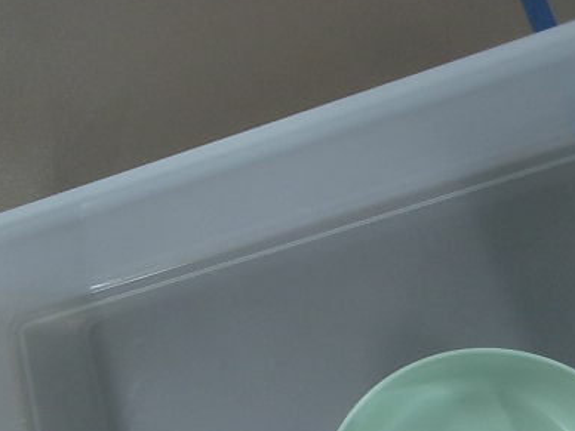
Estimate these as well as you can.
What distance separates the pale green bowl located at (500, 424) from the camera? No need to be exact. Tell me briefly.

Looks like 0.27m.

From the camera's point of view, how much farther is the spot at (408, 335) than the spot at (123, 200)? No need to be exact. Tell me briefly.

The spot at (408, 335) is farther by 0.06m.

Let me know the depth of the spot at (314, 233). No need to be exact. Tell me briefly.

Its depth is about 0.30m.

please estimate depth for the spot at (9, 54)
No need to be exact. Tell me briefly.

The spot at (9, 54) sits about 0.35m away.

Which one is deeper in the image, the spot at (311, 305) or the spot at (248, 191)? Tell me briefly.

That would be the spot at (311, 305).

please estimate depth for the spot at (528, 157)
No need to be exact. Tell me briefly.

0.29m.

How far would I have to move to get from the pale green bowl located at (500, 424) to the spot at (311, 305) in a straight line? No need to be exact. Tell me briefly.

It's about 0.09m.

